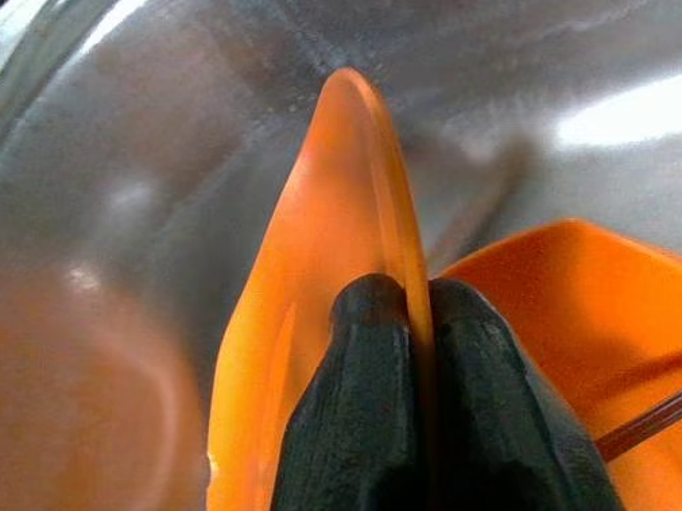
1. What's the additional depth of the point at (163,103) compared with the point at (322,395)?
220 mm
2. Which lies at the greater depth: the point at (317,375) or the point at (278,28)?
the point at (278,28)
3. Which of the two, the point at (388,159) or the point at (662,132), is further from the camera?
the point at (662,132)
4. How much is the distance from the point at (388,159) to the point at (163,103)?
226 mm
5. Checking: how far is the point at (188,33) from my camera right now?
272 mm
